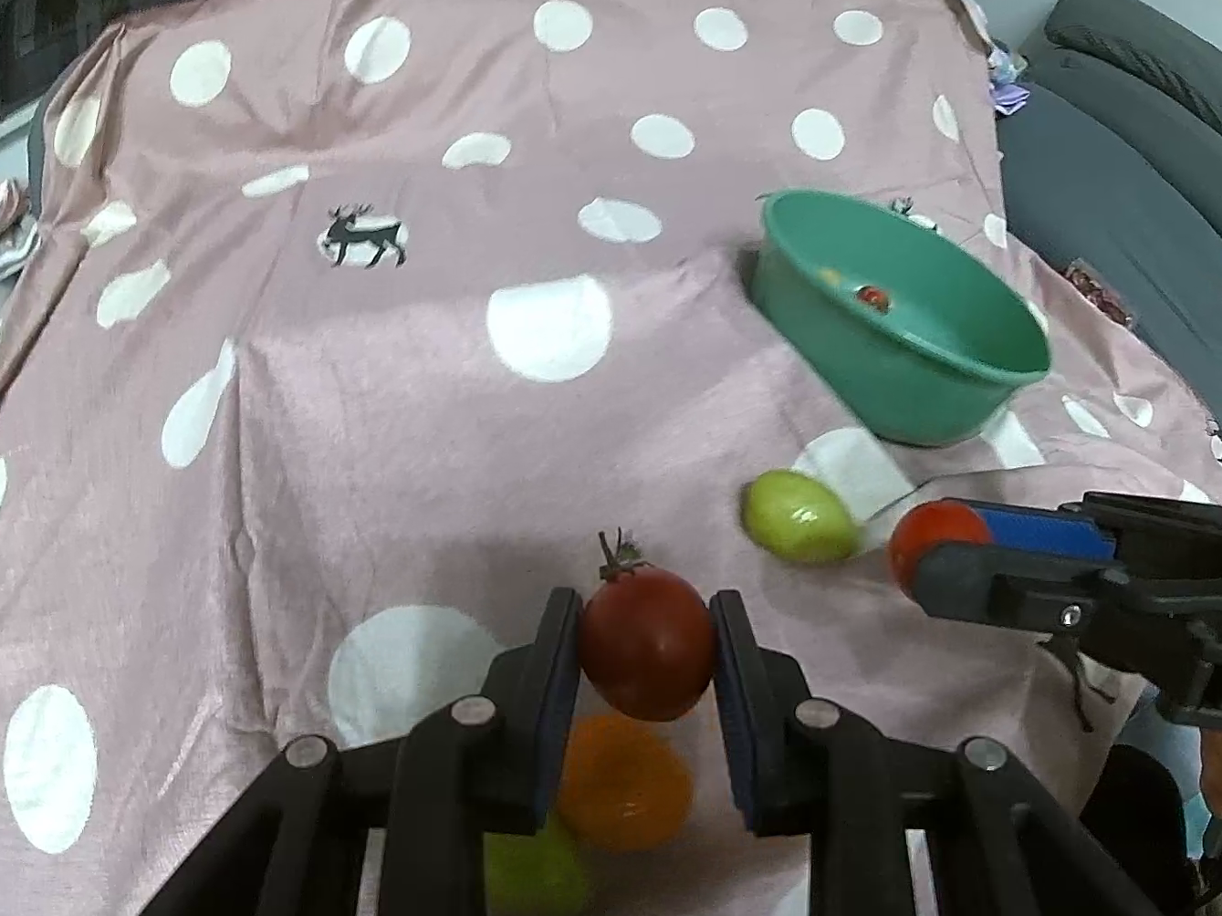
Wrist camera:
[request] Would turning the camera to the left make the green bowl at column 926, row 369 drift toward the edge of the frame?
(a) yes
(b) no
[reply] (a) yes
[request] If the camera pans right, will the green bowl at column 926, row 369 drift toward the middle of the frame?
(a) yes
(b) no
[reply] (a) yes
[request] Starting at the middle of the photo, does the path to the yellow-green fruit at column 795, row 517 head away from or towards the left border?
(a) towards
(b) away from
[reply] (b) away from
